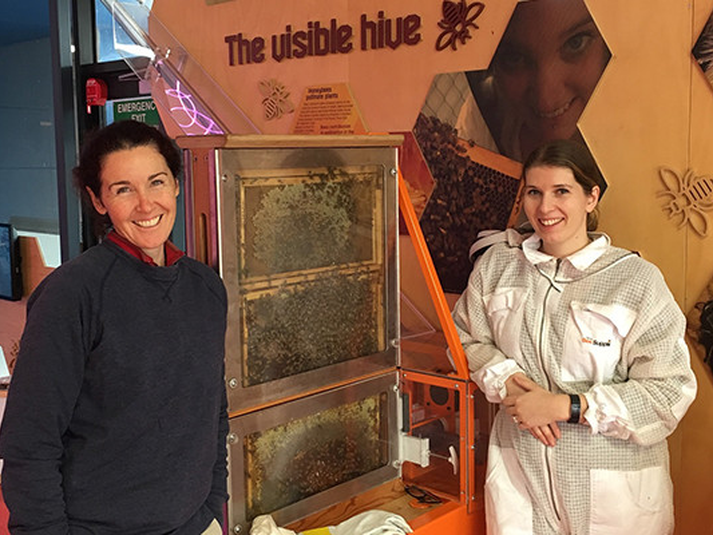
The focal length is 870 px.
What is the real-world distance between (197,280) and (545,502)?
3.96 feet

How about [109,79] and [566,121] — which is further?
[109,79]

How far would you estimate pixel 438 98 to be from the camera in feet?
11.1

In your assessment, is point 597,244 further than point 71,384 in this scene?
Yes

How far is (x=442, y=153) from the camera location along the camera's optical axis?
3.41 meters

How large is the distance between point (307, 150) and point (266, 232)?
26 centimetres

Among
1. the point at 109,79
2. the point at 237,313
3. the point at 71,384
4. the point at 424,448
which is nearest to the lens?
the point at 71,384

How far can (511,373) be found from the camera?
96.2 inches

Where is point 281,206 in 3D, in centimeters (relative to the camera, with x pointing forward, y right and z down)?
(237, -20, -17)

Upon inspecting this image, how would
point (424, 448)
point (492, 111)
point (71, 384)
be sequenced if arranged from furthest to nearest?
point (492, 111)
point (424, 448)
point (71, 384)

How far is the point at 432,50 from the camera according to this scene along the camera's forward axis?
3.38 meters

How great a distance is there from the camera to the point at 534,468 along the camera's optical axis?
2.47 metres

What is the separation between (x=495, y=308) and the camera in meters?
2.55

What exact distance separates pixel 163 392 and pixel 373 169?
3.65ft

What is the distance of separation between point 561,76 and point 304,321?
1299mm

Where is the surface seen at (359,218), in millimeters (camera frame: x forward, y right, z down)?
(2612, 8, -147)

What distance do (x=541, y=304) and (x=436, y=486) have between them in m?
0.72

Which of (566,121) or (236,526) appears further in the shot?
(566,121)

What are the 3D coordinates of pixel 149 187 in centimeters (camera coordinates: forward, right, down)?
(183, -44, -17)

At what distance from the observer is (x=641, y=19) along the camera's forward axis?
2.81m

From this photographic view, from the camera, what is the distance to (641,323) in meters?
2.31

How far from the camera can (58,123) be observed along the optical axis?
5.31 metres

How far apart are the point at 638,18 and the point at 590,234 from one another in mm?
800
